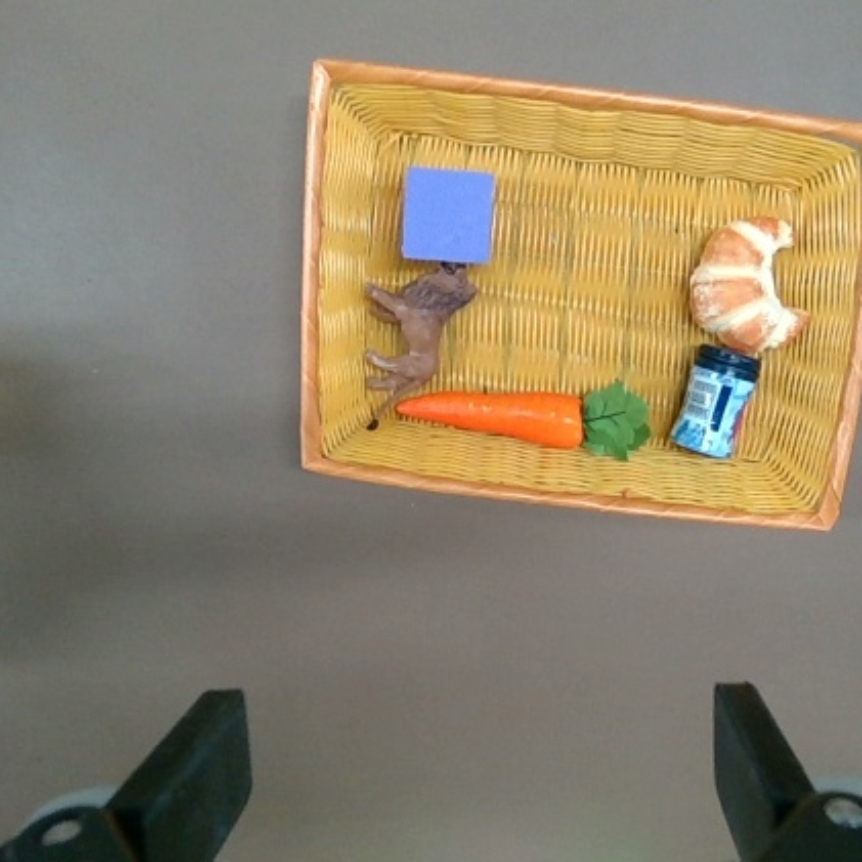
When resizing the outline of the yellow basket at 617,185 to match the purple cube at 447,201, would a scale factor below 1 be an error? no
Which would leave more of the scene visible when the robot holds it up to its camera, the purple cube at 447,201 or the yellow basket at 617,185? the purple cube
